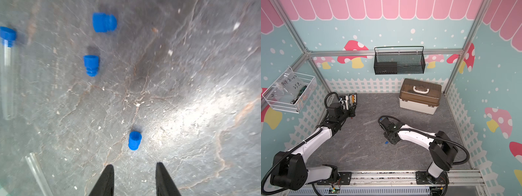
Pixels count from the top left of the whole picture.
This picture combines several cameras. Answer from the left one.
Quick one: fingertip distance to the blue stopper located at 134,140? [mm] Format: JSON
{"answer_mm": 61}
